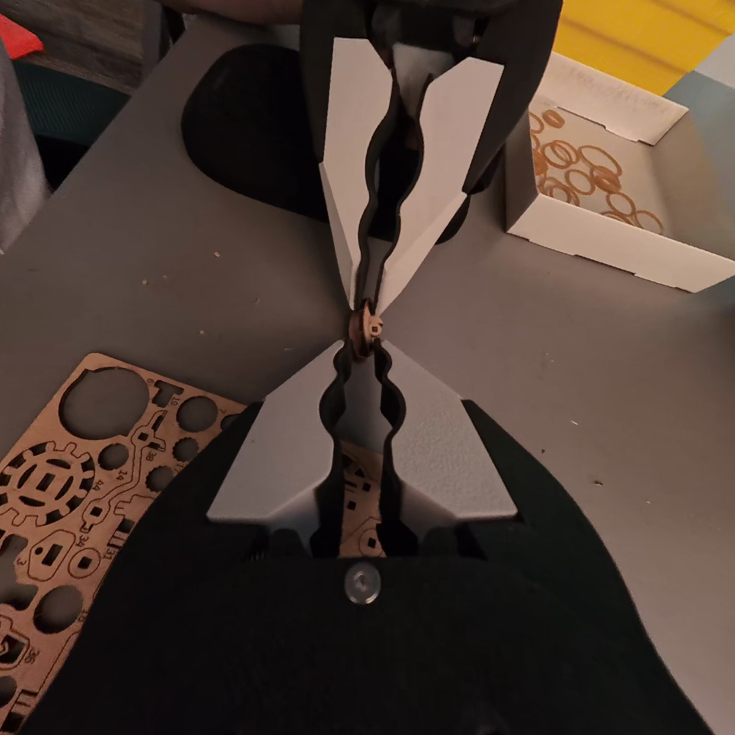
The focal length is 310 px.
Between the surface at x=128, y=64 and the surface at x=430, y=276, the one closer to the camera is the surface at x=430, y=276.
As far as I can tell, the surface at x=448, y=231 is 205 mm from the camera.
Ranking the surface at x=273, y=358 and the surface at x=305, y=409 by depth, the farther comes out as the surface at x=273, y=358.
In terms of distance to the camera, between the surface at x=660, y=10 and the surface at x=647, y=402 the larger belongs to the surface at x=660, y=10.
A string stretched from the surface at x=273, y=358 to the surface at x=448, y=231 would measure 142 mm.
